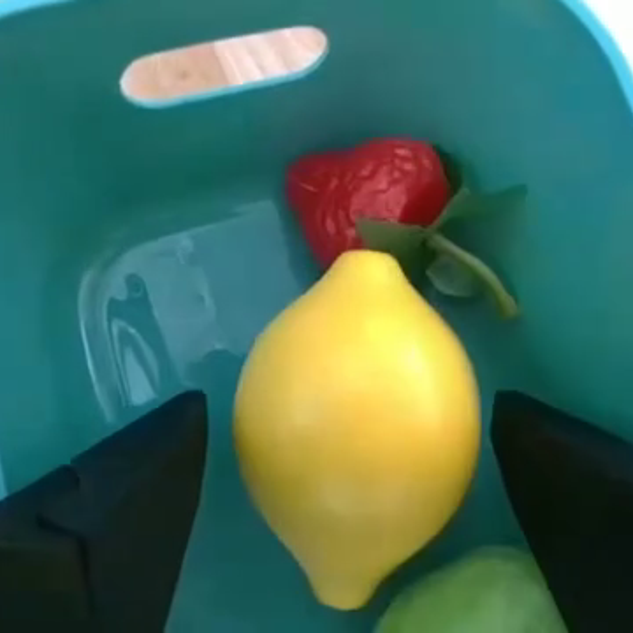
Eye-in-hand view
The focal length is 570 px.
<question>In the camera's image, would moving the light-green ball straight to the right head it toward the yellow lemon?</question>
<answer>no</answer>
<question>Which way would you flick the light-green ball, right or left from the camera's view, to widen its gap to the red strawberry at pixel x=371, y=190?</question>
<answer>right</answer>
